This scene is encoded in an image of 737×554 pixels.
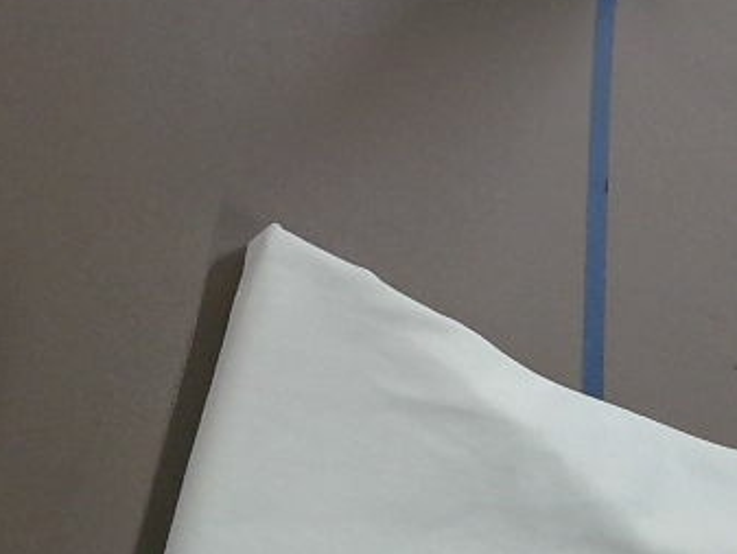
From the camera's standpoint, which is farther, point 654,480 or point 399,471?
point 654,480

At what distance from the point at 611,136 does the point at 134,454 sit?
23.3 centimetres

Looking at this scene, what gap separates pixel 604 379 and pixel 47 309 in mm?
199

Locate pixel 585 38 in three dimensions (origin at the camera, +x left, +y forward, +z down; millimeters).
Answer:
(-88, 415, -97)

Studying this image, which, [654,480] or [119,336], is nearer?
[119,336]

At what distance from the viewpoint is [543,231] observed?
37.3 centimetres

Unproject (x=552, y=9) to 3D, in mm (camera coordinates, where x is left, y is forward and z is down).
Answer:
(-74, 410, -107)

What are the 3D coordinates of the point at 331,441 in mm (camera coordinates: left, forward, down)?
(11, 302, 48)

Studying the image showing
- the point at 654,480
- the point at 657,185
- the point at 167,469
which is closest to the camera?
the point at 167,469

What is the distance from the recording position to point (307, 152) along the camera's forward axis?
32.7cm

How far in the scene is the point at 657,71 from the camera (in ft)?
1.424

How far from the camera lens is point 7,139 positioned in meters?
0.274

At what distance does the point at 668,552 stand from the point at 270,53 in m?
0.216

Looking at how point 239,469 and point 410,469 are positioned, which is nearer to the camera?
point 239,469

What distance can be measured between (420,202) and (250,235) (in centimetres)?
6.8

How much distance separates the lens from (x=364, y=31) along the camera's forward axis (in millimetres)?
354

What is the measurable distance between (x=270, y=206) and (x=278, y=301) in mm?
31

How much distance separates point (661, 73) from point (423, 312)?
0.579ft

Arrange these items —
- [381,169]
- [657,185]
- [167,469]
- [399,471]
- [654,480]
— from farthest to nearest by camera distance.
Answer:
[657,185], [654,480], [381,169], [399,471], [167,469]

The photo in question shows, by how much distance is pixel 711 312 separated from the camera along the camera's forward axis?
16.15 inches

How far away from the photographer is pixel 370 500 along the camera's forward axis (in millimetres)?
303

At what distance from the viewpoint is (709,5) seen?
46.8 centimetres

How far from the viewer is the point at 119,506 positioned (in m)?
0.265
